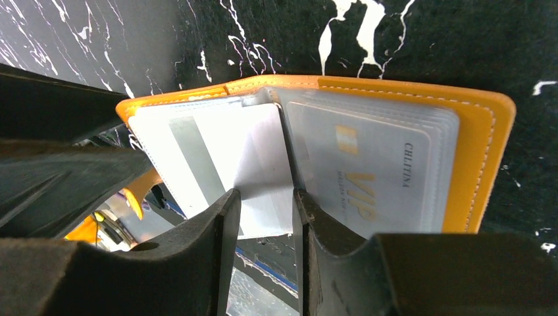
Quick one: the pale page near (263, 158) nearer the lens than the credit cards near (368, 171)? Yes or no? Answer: no
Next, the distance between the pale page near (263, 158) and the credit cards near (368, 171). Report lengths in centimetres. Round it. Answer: 5 centimetres or so.
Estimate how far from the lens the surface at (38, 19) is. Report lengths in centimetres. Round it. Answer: Its depth is about 23 centimetres.
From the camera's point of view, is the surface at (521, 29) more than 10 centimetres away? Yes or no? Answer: no
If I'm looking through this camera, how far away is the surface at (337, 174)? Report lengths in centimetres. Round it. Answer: I'd say 12 centimetres.
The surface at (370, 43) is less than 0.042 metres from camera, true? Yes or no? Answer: no
